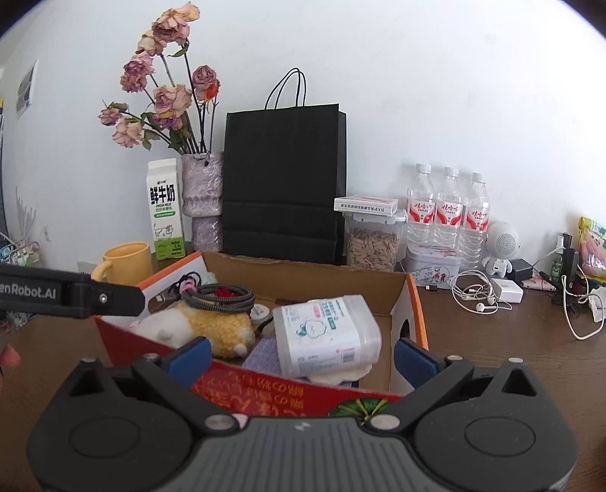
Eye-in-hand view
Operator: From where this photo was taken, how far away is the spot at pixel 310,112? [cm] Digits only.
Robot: 46.5
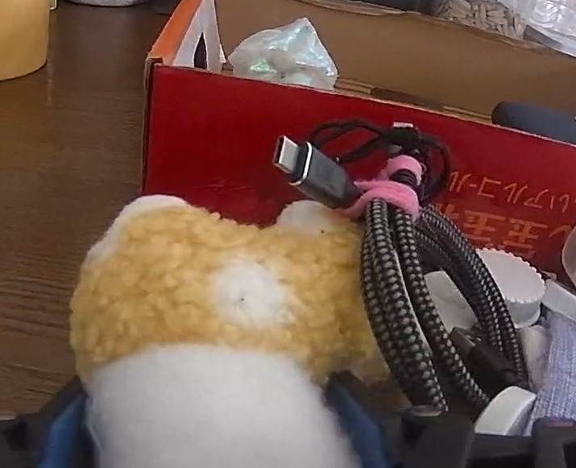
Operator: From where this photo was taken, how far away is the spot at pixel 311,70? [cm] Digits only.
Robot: 33.2
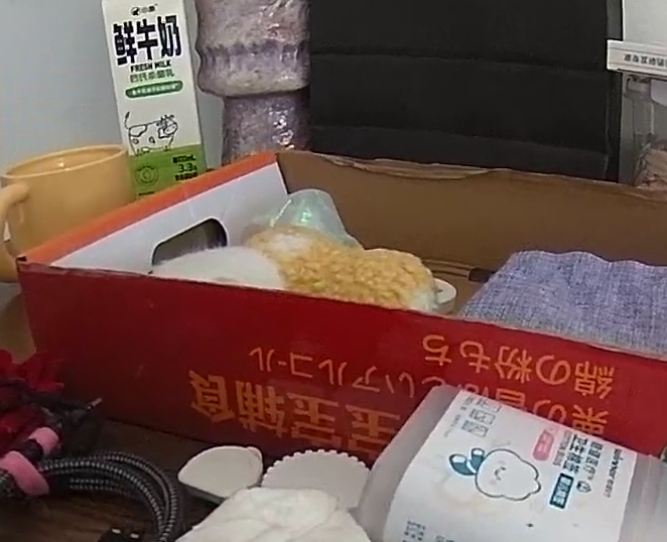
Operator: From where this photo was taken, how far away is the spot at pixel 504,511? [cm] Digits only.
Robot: 16.6
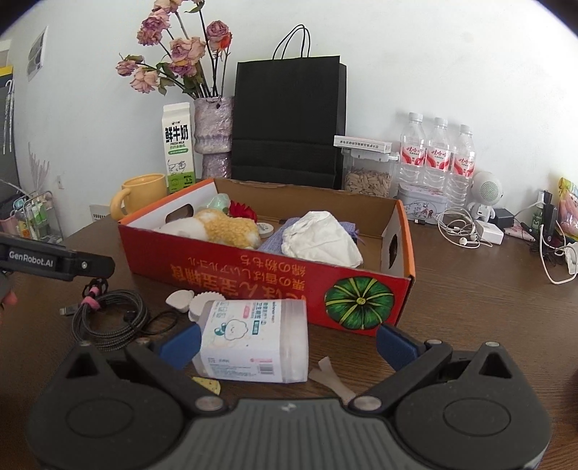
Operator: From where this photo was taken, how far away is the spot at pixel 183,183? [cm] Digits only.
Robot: 62.9
